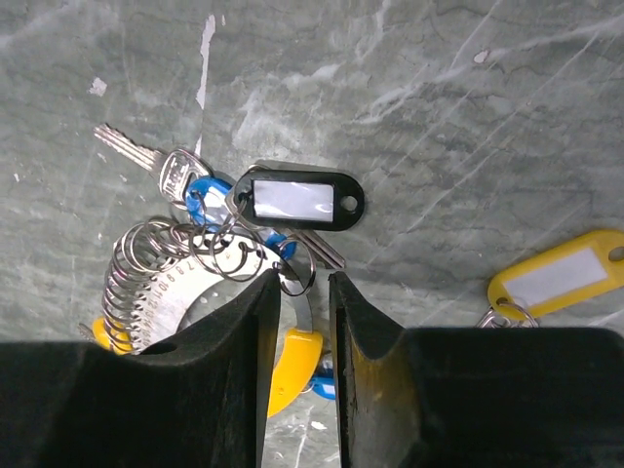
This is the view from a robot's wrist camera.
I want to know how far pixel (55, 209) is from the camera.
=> ~7.3 inches
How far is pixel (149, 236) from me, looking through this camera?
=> ~6.9 inches
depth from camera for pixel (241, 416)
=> ~3.1 inches
